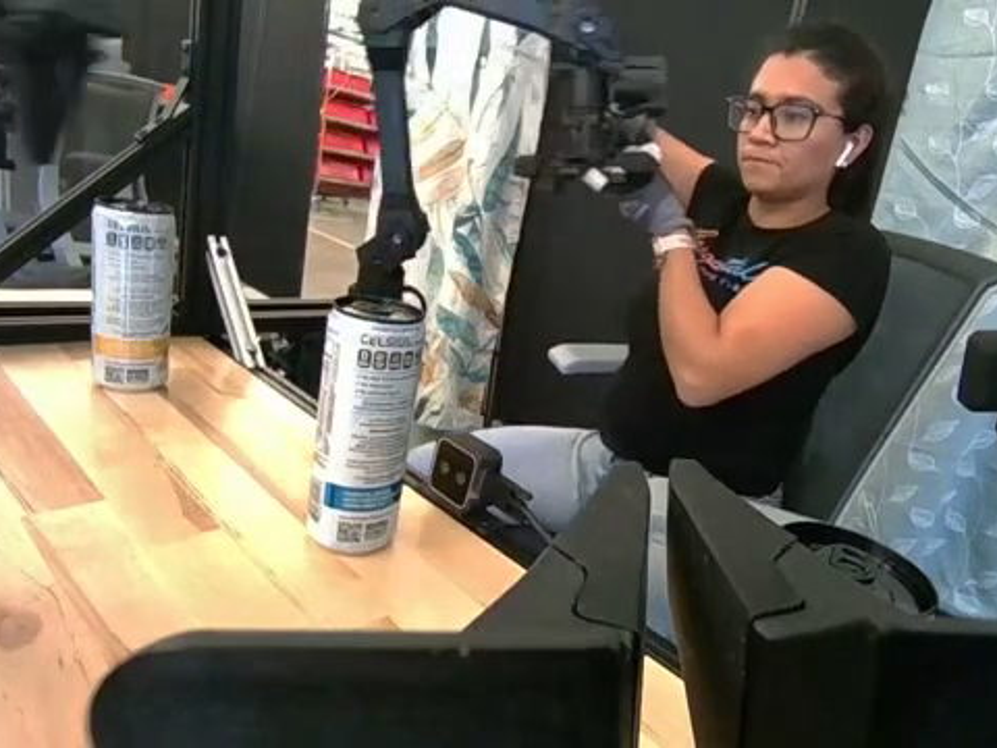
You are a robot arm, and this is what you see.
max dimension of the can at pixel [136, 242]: 6 in
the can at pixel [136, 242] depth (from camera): 21 in
